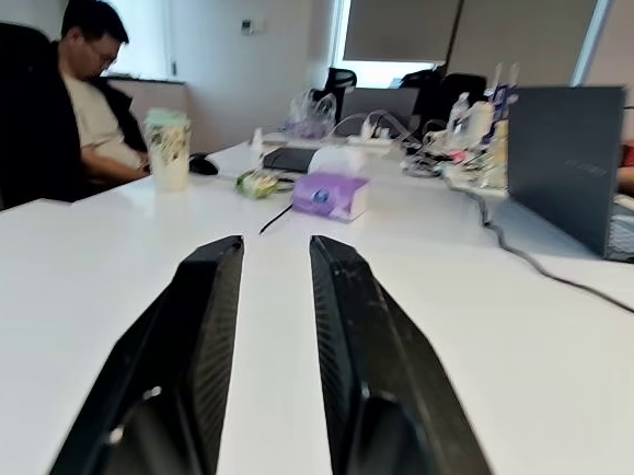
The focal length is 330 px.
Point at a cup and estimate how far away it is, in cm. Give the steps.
Position in the image: (166, 149)
Endpoints: (148, 149), (188, 149)
Size in the image = 188 - 148 = 40 px
True size ≈ 7.7 cm
Distance from the camera = focal length · true size / size in the image = 330 · 7.7 / 40 = 63.5 cm
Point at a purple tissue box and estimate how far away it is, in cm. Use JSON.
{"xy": [332, 194], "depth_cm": 57.4}
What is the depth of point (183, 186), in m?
0.71
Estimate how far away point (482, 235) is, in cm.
53.4
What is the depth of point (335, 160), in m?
0.65
